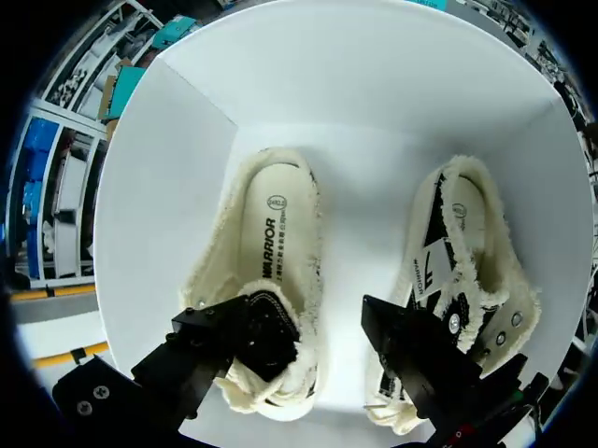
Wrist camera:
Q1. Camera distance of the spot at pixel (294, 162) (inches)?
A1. 5.5 inches

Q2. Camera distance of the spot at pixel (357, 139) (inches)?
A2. 6.9 inches

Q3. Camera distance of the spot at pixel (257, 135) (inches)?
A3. 7.8 inches

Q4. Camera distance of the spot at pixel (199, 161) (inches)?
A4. 6.4 inches

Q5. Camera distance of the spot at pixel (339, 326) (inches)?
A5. 6.8 inches

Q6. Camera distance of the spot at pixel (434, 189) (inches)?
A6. 5.0 inches

